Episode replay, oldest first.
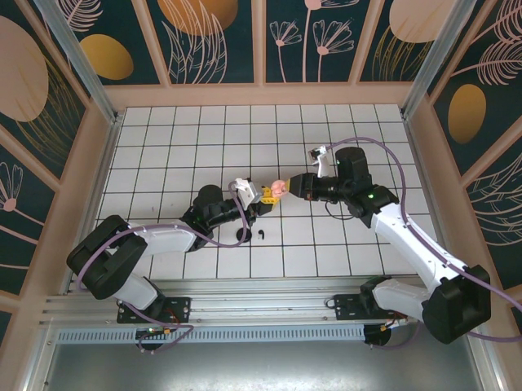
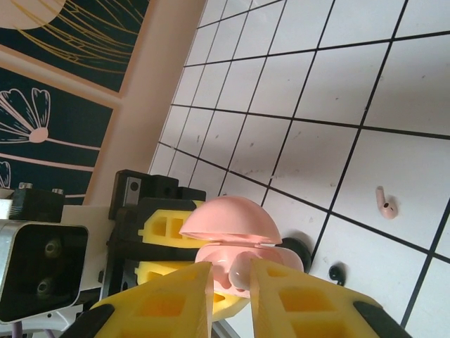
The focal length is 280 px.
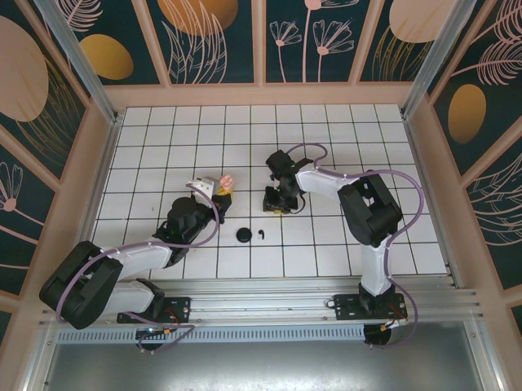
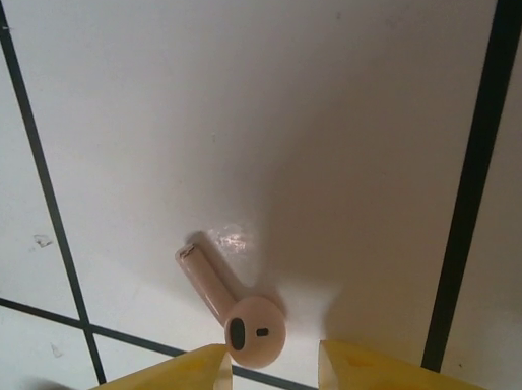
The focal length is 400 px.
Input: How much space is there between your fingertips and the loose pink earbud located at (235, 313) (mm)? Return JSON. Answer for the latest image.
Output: {"result_mm": 15}
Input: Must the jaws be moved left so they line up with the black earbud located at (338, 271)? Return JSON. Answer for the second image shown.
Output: {"result": false}
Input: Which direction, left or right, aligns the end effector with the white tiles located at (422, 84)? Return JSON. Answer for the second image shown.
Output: {"result": "right"}
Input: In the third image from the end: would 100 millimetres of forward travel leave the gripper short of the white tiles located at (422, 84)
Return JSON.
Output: {"result": true}
